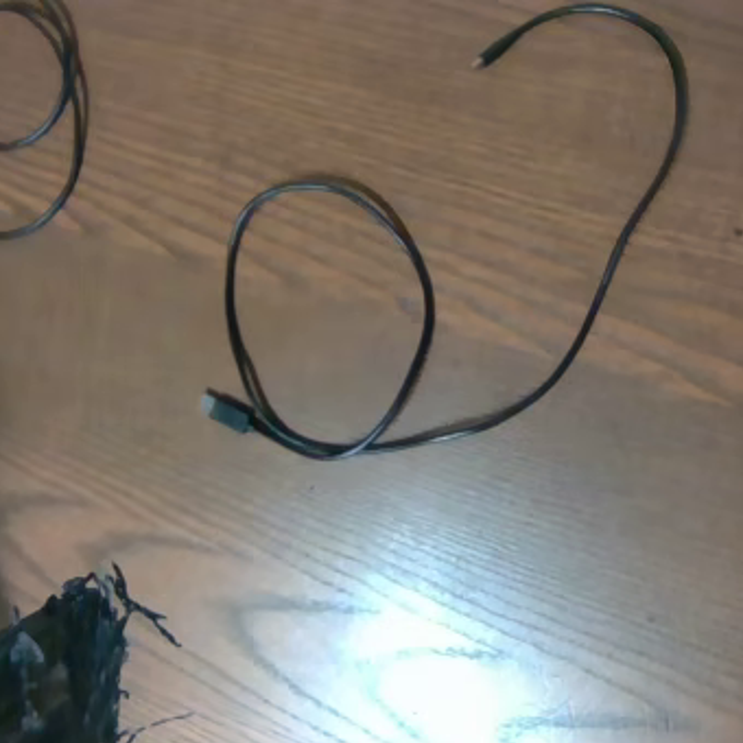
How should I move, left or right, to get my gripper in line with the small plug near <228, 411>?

Measured against the claw, the small plug near <228, 411> lies left.

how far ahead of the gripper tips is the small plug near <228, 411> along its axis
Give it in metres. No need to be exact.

In the pointing direction, the distance still to close between the jaws and the small plug near <228, 411> is 0.34 m.

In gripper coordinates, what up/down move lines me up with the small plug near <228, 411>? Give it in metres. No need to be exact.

In the gripper's frame, the vertical correction needed to align with the small plug near <228, 411> is 0.14 m down.

